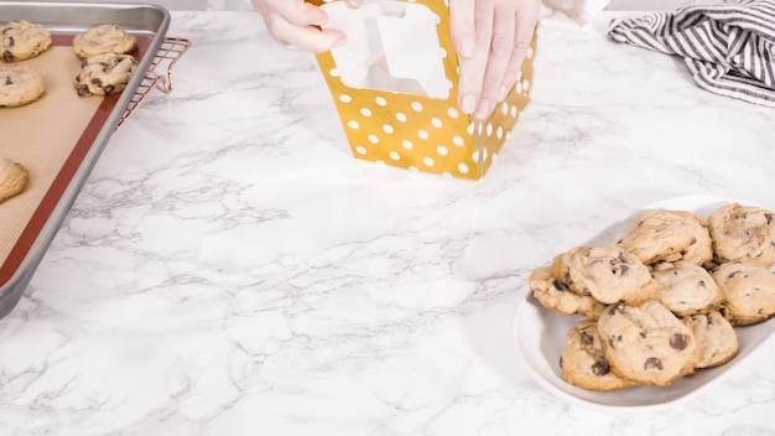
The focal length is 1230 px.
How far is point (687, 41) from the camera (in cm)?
109.8
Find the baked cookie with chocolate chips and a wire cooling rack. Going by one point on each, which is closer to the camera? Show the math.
Baked cookie with chocolate chips: pixel (604, 274), depth ~ 78.6 cm
Wire cooling rack: pixel (155, 77), depth ~ 114.4 cm
Compare the depths: 78.6 < 114.4
Answer: baked cookie with chocolate chips
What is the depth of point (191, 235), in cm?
95.7
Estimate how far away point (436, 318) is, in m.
0.87
